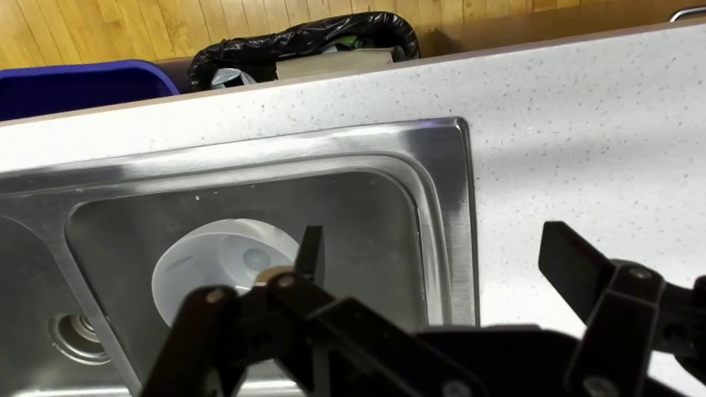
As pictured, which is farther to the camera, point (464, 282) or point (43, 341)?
point (43, 341)

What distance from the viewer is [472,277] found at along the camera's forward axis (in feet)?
1.260

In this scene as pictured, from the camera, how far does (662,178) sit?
329 millimetres

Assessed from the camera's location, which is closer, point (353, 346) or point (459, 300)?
point (353, 346)

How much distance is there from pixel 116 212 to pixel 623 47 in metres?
0.462

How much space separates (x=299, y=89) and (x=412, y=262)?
202 mm

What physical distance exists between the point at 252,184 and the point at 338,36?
59.9 cm

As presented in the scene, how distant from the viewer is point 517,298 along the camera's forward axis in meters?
0.394

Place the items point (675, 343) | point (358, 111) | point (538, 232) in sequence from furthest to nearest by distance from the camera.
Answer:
point (538, 232), point (358, 111), point (675, 343)

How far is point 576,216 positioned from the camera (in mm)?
350

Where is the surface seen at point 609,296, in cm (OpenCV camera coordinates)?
(6.0, 2.4, 9.5)

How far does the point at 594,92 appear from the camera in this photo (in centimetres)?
30.6

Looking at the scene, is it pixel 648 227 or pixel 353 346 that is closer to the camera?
pixel 353 346

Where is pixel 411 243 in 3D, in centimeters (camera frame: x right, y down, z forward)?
(5.4, 4.8, 39.4)

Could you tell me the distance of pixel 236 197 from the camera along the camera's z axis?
0.382 m

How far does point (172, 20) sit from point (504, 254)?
1437 mm

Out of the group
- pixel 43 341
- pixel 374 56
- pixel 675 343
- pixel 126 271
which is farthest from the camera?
pixel 374 56

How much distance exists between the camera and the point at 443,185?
34.6 cm

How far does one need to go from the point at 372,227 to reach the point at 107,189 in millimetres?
254

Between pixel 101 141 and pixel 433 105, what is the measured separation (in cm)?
29.3

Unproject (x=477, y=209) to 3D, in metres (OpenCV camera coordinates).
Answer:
(0.107, 0.014, 0.356)

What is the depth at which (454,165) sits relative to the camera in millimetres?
336

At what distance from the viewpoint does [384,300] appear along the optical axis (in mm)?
438
